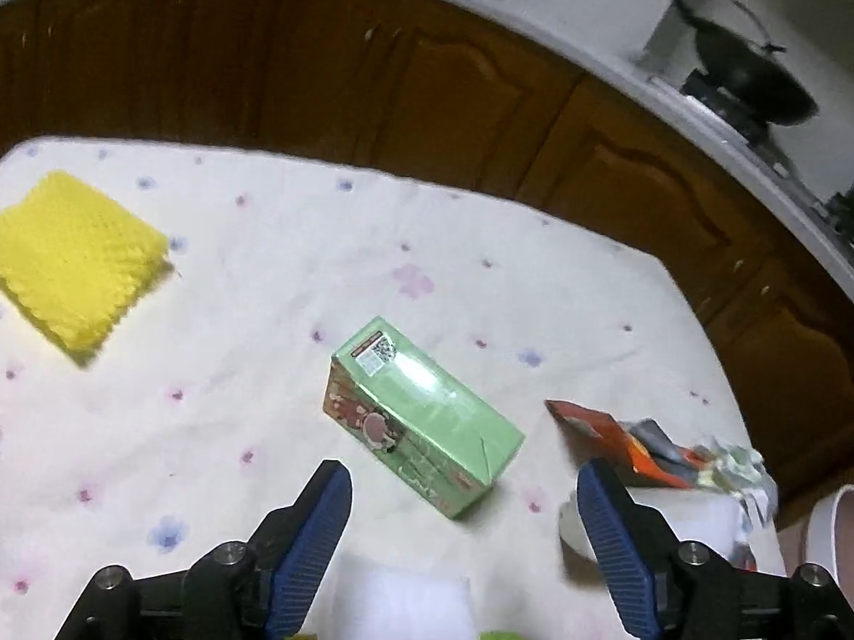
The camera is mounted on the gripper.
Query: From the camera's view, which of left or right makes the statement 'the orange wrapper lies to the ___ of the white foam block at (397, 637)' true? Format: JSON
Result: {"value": "right"}
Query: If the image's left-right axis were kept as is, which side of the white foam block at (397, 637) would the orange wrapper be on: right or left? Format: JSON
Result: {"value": "right"}
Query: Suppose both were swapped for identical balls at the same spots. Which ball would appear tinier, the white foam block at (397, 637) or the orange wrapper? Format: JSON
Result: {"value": "the orange wrapper"}
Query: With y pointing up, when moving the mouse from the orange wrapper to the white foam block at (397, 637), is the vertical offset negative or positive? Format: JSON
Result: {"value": "negative"}
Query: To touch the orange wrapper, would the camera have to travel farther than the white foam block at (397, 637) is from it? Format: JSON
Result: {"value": "yes"}
